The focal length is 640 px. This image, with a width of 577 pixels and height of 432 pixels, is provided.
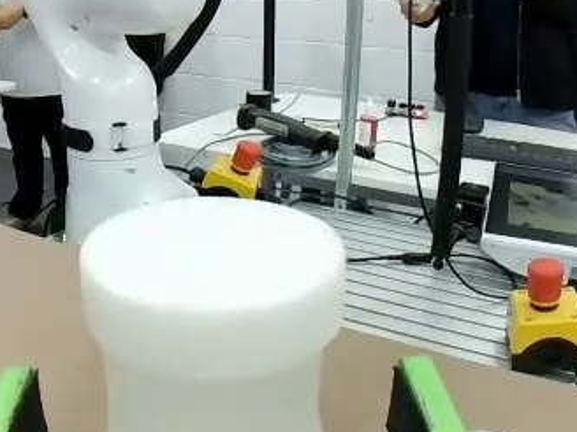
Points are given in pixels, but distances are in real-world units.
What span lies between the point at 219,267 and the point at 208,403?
0.081 feet

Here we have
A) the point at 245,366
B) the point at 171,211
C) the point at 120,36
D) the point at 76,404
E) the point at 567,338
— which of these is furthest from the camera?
the point at 120,36

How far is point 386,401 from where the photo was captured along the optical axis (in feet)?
1.12

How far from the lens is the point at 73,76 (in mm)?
658

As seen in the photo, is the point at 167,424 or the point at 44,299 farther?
the point at 44,299

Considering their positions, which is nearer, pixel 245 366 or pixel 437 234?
pixel 245 366

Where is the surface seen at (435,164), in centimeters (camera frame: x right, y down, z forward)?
(25.7, -8.9, 109.0)

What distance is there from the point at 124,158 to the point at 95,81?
9.2cm

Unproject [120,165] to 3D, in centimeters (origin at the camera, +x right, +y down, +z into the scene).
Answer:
(-18.6, -5.5, 68.7)

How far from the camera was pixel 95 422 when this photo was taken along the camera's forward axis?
0.31m

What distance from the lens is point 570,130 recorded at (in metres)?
1.45

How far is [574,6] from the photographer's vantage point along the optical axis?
1.31m

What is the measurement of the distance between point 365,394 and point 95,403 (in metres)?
0.15

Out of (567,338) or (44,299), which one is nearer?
(44,299)

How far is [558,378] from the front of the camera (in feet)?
1.91

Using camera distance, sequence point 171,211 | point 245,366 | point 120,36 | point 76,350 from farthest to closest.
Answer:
1. point 120,36
2. point 76,350
3. point 171,211
4. point 245,366

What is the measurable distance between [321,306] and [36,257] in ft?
1.41

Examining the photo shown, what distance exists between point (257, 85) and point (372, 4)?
2.270 ft

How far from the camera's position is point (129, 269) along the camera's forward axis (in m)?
0.11

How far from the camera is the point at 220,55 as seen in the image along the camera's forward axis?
296.5 cm

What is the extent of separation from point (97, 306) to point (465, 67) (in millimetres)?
599

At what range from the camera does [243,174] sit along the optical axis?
0.94 metres

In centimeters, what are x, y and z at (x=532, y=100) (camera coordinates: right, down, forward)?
(58.9, -27.0, 143.9)
